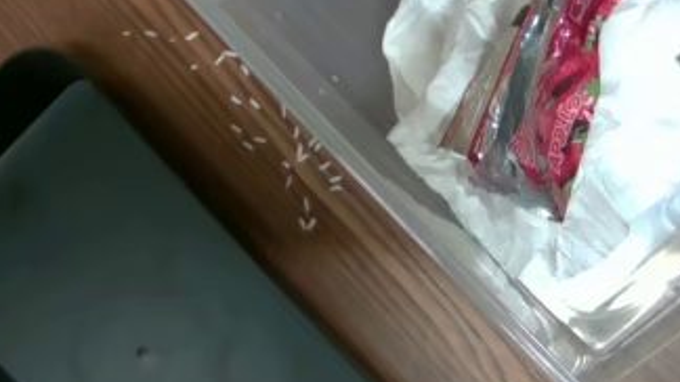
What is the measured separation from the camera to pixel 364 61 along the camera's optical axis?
337 mm

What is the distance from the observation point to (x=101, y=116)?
360mm

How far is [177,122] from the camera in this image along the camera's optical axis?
0.356 metres

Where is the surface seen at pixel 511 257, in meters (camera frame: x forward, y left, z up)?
(0.294, -0.075, -0.029)

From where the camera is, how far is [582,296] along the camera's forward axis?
0.321m

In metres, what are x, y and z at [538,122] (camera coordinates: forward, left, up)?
(0.270, -0.079, 0.027)

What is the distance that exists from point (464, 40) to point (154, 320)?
0.701 feet

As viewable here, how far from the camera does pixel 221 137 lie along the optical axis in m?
0.353

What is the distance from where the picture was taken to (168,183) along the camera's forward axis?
35.7 centimetres

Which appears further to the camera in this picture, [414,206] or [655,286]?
[655,286]

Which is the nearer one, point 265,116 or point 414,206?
point 414,206

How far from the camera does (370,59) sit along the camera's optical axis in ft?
1.105

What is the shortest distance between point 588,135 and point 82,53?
25.2 centimetres

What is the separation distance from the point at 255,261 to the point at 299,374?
0.063m

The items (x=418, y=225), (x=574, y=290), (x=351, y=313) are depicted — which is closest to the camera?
(x=418, y=225)

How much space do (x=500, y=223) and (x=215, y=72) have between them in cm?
16.3

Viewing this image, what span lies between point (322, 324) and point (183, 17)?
16.9 centimetres

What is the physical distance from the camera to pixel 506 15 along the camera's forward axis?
10.79 inches

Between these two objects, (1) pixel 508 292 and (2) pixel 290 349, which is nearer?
(1) pixel 508 292

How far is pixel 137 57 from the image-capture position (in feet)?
1.172

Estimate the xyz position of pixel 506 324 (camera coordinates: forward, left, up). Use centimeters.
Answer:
(27.7, -6.9, -5.5)

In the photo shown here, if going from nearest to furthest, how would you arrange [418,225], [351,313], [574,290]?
[418,225], [574,290], [351,313]

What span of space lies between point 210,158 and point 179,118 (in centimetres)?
2.5
